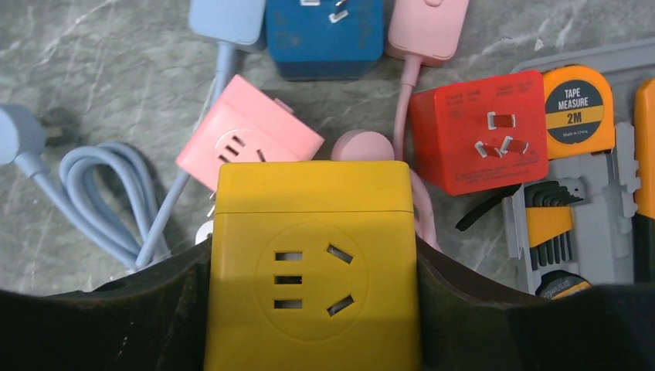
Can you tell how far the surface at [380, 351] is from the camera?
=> 3.6 inches
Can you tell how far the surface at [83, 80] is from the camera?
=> 9.0 inches
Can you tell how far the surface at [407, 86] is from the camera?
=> 8.5 inches
